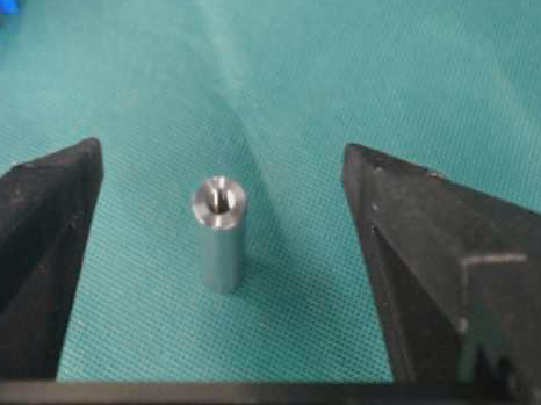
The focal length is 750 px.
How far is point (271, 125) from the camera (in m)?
0.224
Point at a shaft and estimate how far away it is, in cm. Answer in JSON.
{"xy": [219, 234], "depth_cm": 16.4}
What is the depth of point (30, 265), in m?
0.112
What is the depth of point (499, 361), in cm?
9.3
